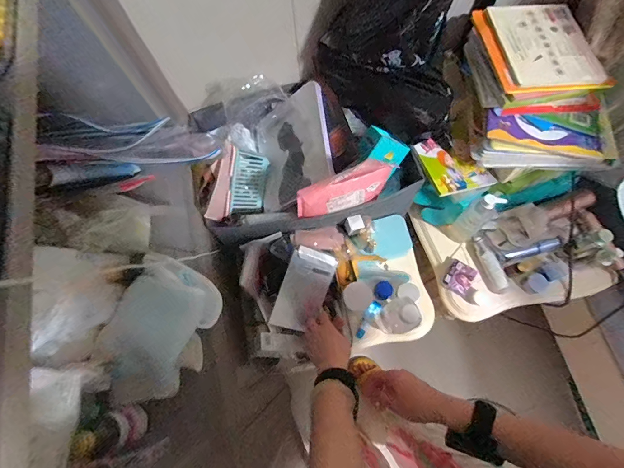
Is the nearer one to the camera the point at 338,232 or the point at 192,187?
the point at 192,187

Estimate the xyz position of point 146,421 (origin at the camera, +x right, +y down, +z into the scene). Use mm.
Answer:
(-249, 281, 497)

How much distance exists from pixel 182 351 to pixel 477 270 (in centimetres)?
64.3

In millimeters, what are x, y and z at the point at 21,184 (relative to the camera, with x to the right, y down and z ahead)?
(-245, -42, 278)

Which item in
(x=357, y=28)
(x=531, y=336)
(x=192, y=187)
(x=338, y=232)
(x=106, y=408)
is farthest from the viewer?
(x=531, y=336)

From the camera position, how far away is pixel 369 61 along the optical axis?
0.60 meters

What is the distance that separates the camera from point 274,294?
26.89 inches

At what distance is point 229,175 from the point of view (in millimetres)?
685

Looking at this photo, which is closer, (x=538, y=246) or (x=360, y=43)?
(x=360, y=43)

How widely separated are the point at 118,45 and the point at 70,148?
18.2 centimetres

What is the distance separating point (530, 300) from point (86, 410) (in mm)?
845

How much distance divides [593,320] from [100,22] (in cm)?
125.0

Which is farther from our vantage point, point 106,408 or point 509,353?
point 509,353

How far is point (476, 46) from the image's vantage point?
2.057ft

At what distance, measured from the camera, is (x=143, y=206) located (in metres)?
0.60

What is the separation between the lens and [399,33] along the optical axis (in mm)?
546

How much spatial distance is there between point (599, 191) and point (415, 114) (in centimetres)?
49.8

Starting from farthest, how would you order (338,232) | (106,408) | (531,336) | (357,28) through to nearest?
(531,336) → (338,232) → (357,28) → (106,408)

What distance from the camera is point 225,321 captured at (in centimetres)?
67.1

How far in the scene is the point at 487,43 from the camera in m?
0.61

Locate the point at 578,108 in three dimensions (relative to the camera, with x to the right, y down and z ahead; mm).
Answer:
(496, -234, 617)

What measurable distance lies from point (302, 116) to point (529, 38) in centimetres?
43.9

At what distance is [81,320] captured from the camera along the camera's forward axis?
448mm
